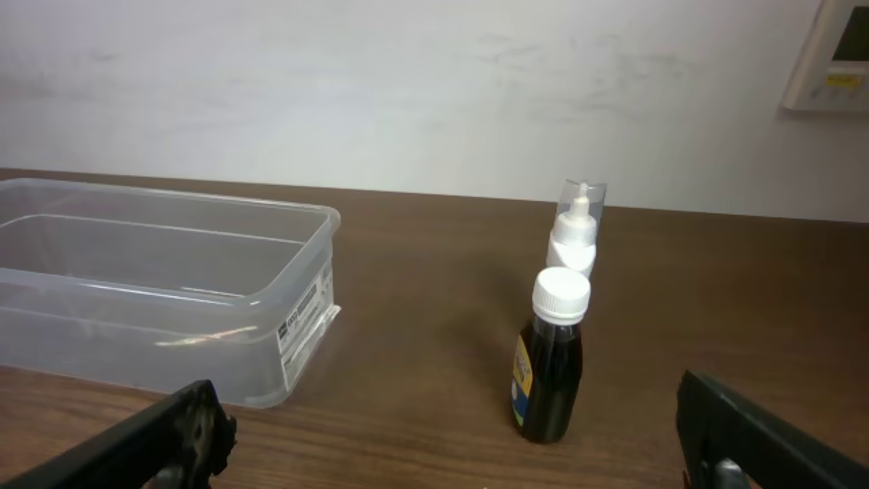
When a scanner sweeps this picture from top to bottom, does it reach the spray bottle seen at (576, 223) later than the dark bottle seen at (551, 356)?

No

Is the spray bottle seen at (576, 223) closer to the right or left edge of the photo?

Right

